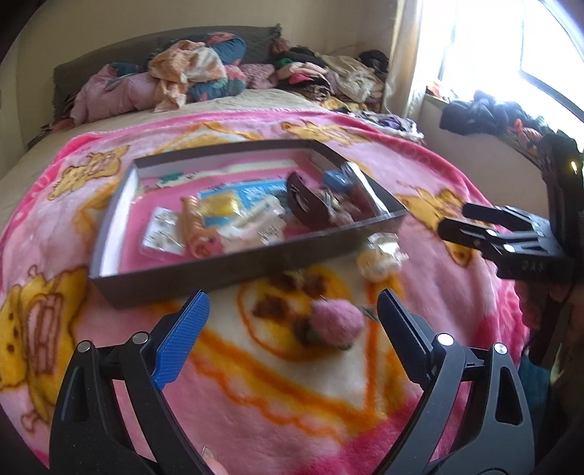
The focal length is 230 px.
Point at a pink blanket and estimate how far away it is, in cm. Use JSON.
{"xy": [270, 405], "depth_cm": 11.0}
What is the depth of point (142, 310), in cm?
14.0
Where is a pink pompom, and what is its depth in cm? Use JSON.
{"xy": [335, 320], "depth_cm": 13.4}
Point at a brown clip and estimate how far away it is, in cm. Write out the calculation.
Pixel: (305, 205)
Edge pixels: (294, 216), (316, 195)
Apparent size = √((316 − 294)² + (216 − 195)²) = 30 px
True size ≈ 3.1 cm
Distance = focal length × true size / apparent size = 230 × 3.1 / 30 = 23.8 cm
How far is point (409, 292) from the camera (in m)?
0.19
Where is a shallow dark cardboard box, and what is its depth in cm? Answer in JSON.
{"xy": [159, 284], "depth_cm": 13.8}
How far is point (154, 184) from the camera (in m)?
0.28
